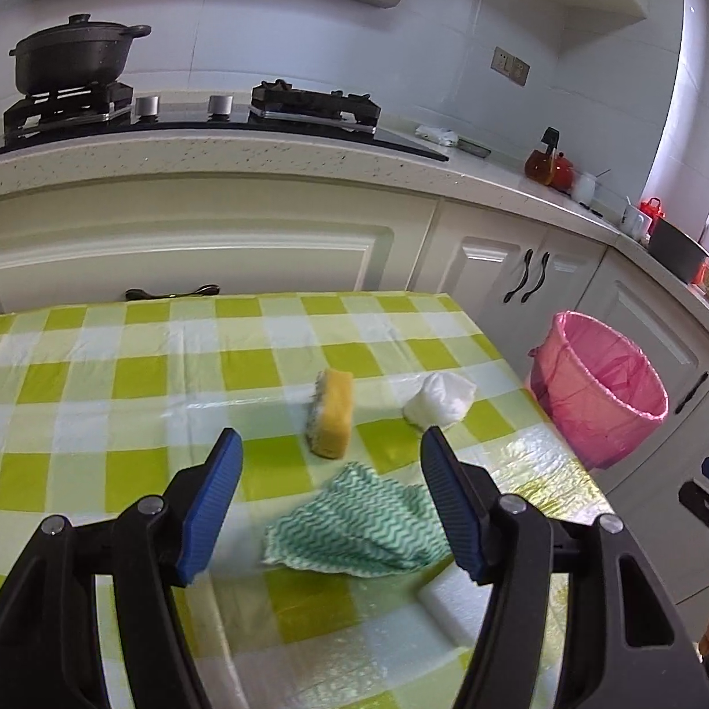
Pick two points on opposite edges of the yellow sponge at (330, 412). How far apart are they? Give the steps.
Real span: about 7.6 cm
Edges: (323, 458), (337, 369)
Span in pixels = sqrt((337 - 323)^2 + (458 - 369)^2) = 90 px
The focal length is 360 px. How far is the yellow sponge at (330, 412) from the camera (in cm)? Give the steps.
Depth = focal length * real span / span in pixels = 360 * 7.6 / 90 = 30.4 cm
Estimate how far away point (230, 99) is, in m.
0.373
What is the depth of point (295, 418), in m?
0.323
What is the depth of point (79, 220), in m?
0.327
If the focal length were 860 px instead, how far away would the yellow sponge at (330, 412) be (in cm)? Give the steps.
Depth = focal length * real span / span in pixels = 860 * 7.6 / 90 = 72.6 cm
